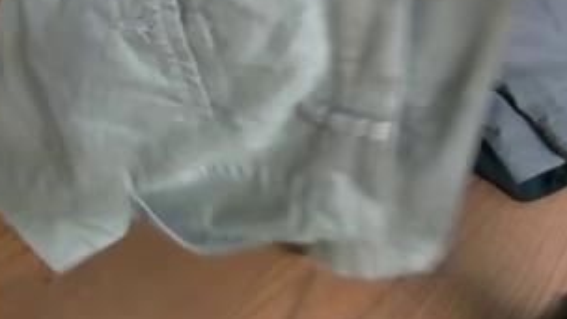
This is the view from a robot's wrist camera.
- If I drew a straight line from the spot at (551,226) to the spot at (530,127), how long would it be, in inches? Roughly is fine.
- 4 inches
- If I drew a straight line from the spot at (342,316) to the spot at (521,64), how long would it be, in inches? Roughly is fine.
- 13 inches
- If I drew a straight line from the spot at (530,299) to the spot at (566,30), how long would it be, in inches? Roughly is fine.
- 12 inches
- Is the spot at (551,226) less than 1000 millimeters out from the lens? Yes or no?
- Yes
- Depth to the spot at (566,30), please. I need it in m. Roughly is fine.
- 0.73 meters
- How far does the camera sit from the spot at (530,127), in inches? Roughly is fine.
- 26 inches
